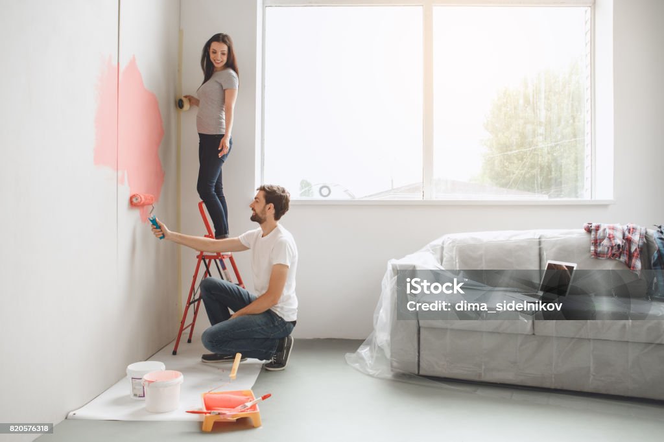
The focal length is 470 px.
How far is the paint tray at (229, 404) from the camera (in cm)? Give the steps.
Opposite edges: (201, 417), (259, 411)
Actual span ≈ 24.2 cm
Span in the image = √((259 - 201)² + (417 - 411)²) = 58 px
Distance from the camera = focal length · actual span / span in the image = 470 · 24.2 / 58 = 196.1 cm
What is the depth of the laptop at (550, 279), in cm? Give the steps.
Opposite edges: (526, 301), (576, 264)
Actual span ≈ 34.9 cm
Span in the image = √((576 - 526)² + (301 - 264)²) = 62 px
Distance from the camera = focal length · actual span / span in the image = 470 · 34.9 / 62 = 264.6 cm
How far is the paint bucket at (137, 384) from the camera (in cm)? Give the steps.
Opposite edges: (126, 369), (165, 369)
Actual span ≈ 17.6 cm
Span in the image = 165 - 126 = 39 px
Distance from the camera = focal length · actual span / span in the image = 470 · 17.6 / 39 = 212.1 cm
